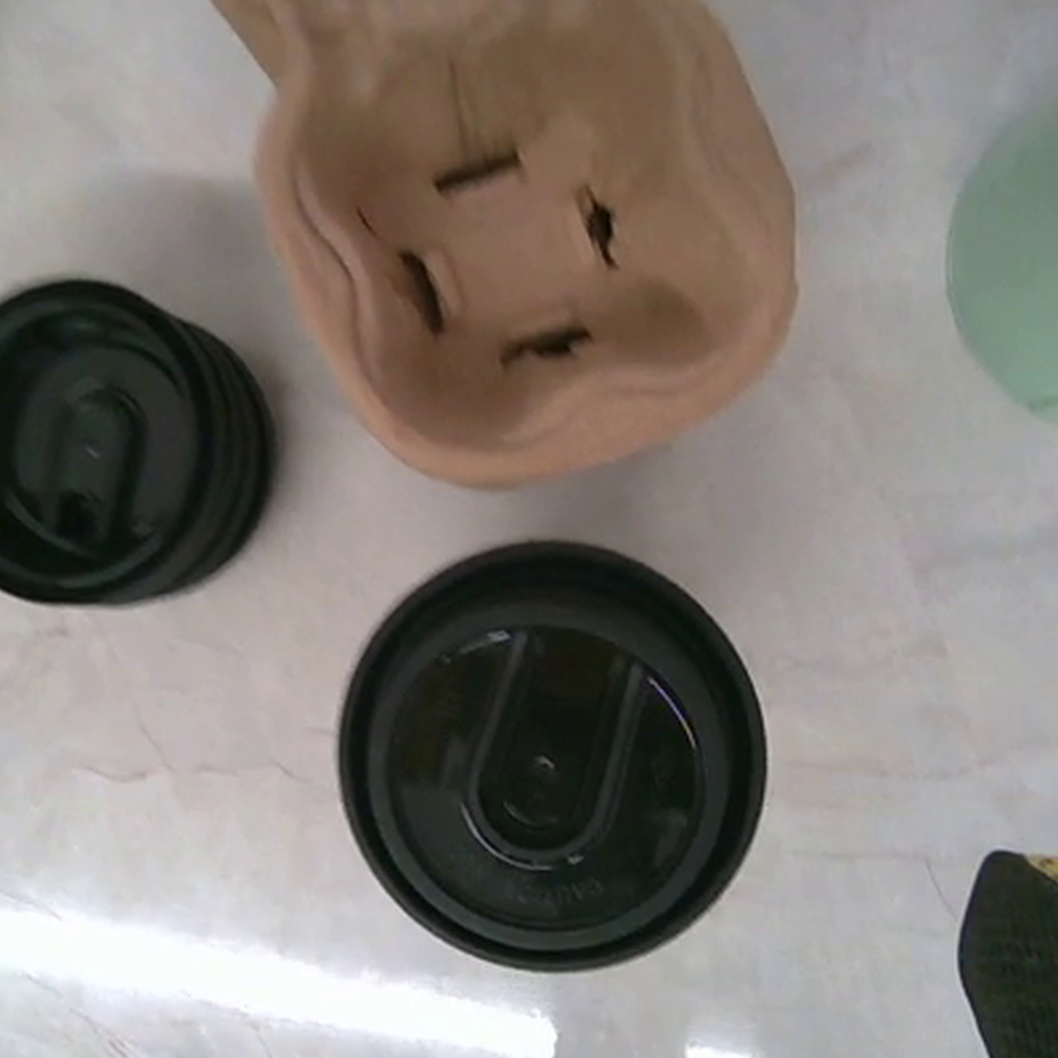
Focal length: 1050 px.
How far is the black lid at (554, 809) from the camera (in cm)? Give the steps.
Physical size ≈ 8.6 cm
Opposite edges: (554, 544), (554, 969)
Size in pixels = 969 − 544 = 425 px
Distance = focal length × physical size / size in pixels = 1050 × 8.6 / 425 = 21.2 cm
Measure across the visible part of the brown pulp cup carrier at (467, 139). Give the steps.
Physical size ≈ 10.3 cm
Opposite edges: (269, 213), (729, 42)
Size in pixels = √((729 − 269)² + (213 − 42)²) = 491 px
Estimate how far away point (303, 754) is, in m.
0.336
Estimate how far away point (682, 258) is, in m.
0.235
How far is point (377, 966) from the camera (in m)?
0.333
